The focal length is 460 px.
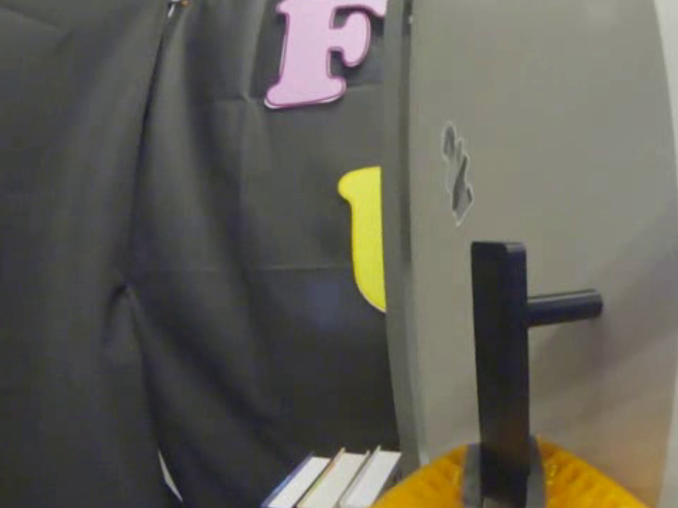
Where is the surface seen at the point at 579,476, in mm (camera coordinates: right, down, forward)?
(53, 63, 86)

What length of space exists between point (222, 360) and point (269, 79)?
300 millimetres

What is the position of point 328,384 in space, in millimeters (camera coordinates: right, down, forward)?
(-16, 134, 401)

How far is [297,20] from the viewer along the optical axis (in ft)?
1.250

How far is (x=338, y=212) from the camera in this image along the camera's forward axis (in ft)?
1.256

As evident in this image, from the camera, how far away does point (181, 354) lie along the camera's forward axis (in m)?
0.442

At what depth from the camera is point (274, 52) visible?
0.388 metres

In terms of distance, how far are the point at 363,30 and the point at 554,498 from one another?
1.339 feet

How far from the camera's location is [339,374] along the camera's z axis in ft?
1.302

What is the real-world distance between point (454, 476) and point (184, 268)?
0.375 meters

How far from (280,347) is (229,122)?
0.238m

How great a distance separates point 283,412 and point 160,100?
367 mm

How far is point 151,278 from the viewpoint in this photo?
44.0 centimetres

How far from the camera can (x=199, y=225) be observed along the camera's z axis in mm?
420

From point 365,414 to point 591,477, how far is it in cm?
32.9

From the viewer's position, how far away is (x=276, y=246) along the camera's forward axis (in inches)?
15.77

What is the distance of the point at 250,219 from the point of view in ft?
1.329

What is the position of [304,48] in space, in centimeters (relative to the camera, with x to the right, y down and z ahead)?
(-4.5, -21.0, 38.1)
